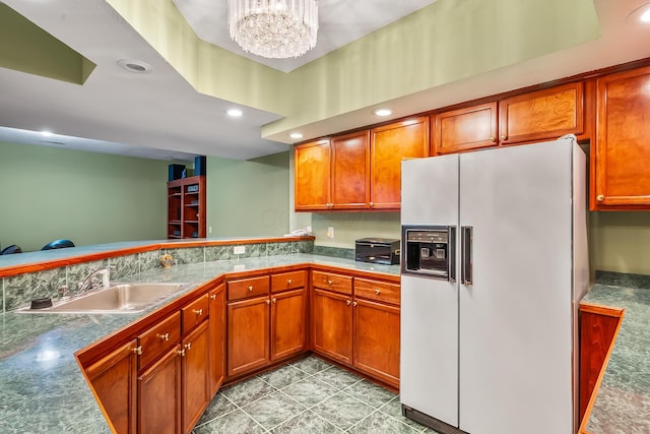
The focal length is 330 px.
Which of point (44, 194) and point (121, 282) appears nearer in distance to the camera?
point (121, 282)

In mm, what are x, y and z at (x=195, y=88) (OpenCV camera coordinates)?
(-924, -913, 2357)

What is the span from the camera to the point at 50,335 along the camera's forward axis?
1216 millimetres

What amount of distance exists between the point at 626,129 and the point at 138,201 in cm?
767

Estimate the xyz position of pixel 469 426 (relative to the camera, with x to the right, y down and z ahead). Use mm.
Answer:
(827, 1195, 1887)

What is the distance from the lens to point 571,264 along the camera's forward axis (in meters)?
1.58

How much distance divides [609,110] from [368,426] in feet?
7.53

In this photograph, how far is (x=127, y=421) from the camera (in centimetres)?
129

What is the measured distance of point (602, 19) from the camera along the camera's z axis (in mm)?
1391

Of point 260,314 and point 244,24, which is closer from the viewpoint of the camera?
point 244,24

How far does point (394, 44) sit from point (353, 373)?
8.36 feet

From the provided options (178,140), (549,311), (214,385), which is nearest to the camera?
(549,311)

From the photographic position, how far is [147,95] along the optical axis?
2.42 metres

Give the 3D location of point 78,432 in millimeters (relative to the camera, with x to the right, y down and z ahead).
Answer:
(-499, 436, 668)

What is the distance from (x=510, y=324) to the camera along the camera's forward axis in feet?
5.71

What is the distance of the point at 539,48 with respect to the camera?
170 centimetres

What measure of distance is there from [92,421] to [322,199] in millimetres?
2733

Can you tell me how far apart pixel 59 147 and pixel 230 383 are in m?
5.99

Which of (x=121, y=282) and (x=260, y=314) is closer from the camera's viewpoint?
(x=121, y=282)

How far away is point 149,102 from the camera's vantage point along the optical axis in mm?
2562

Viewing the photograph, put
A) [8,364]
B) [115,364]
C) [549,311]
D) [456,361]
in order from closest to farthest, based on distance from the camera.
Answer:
1. [8,364]
2. [115,364]
3. [549,311]
4. [456,361]

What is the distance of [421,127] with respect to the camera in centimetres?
257

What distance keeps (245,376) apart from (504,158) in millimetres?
2430
